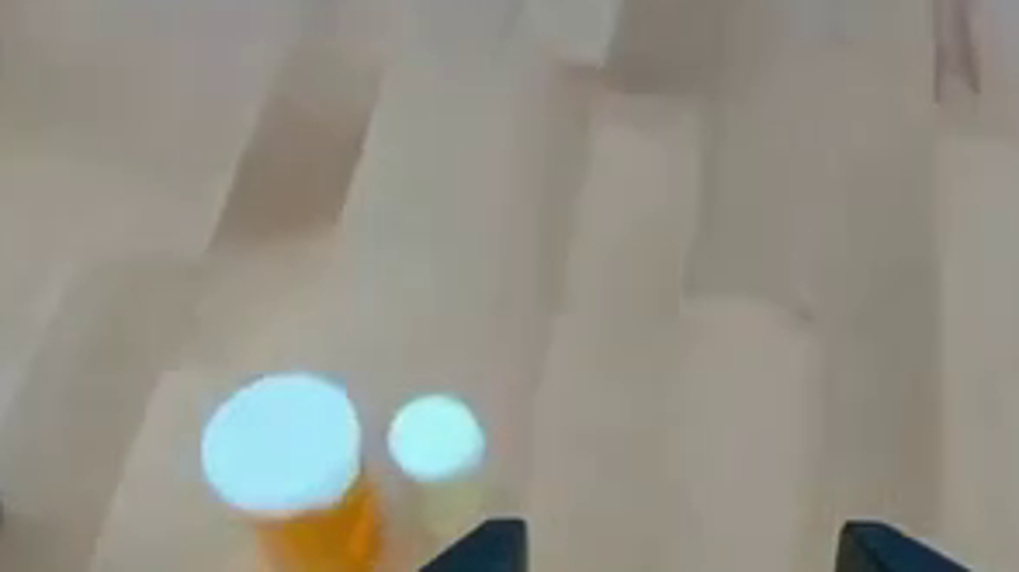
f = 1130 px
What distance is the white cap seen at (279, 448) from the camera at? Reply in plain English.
Somewhere near 0.316 meters.
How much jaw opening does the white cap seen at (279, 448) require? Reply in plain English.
Approximately 0.044 meters.
